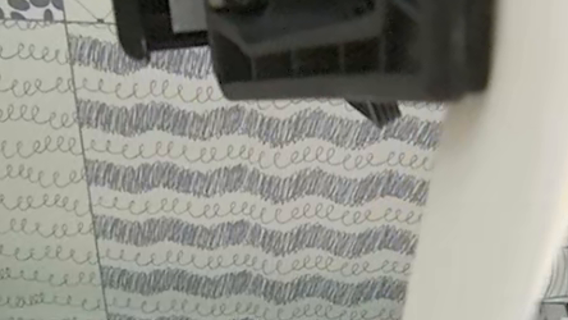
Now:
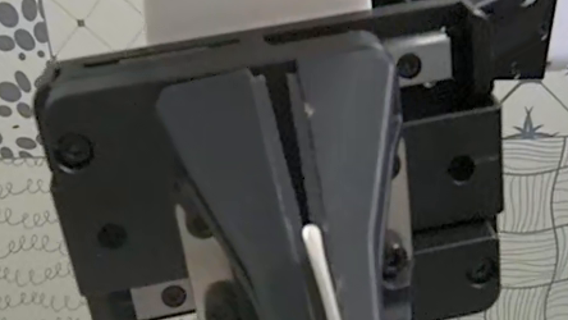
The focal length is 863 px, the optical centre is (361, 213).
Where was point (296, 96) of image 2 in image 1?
moved
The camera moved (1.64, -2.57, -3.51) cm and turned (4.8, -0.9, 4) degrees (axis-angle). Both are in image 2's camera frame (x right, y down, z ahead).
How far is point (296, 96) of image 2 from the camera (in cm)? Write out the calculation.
In image 1: it moved, so can't triangulate
Estimated depth ≈ 16.5 cm
